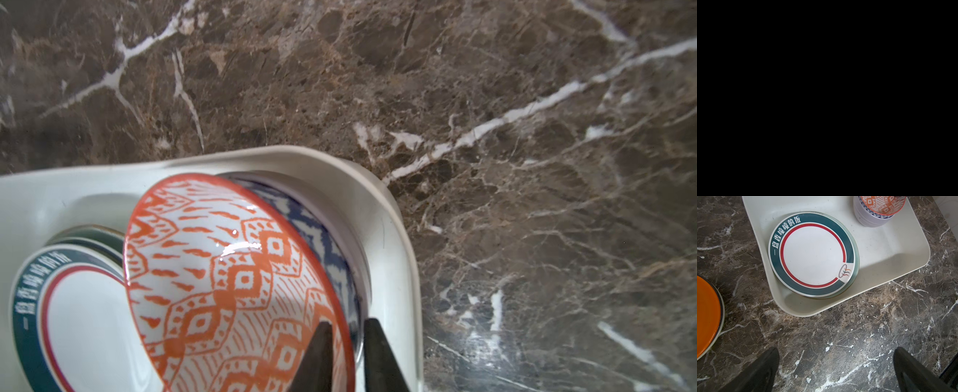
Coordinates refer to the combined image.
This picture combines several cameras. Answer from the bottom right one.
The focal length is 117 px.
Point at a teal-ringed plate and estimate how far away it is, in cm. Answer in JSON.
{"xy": [813, 255], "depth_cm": 26.1}
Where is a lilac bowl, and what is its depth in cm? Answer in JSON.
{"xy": [869, 219], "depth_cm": 28.1}
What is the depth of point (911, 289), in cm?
34.7
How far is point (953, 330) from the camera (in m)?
0.36
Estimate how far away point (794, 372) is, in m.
0.23
